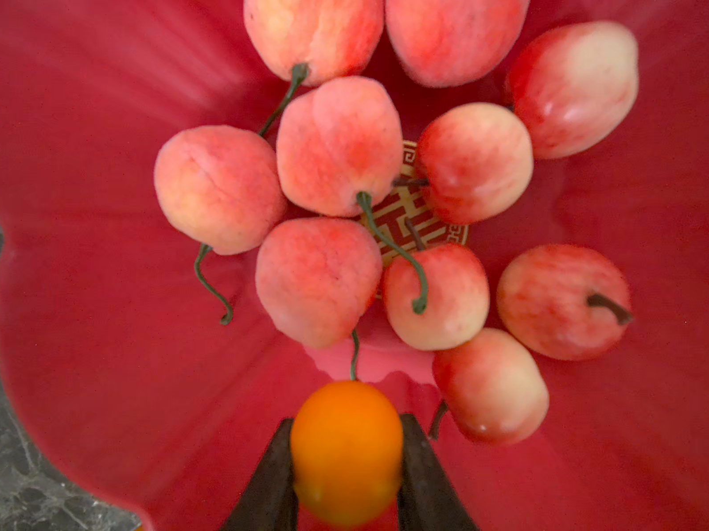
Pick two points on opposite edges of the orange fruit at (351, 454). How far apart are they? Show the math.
Physical span ≈ 2.8 cm
Edge pixels: (291, 454), (402, 454)
Apparent span = 402 − 291 = 111 px
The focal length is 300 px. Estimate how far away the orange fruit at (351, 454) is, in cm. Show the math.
Distance from the camera = focal length × physical span / apparent span = 300 × 2.8 / 111 = 7.6 cm
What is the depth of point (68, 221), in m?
0.096
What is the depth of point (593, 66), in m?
0.078
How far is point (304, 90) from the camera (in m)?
0.109
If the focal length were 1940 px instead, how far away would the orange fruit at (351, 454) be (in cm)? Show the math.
Distance from the camera = focal length × physical span / apparent span = 1940 × 2.8 / 111 = 48.9 cm
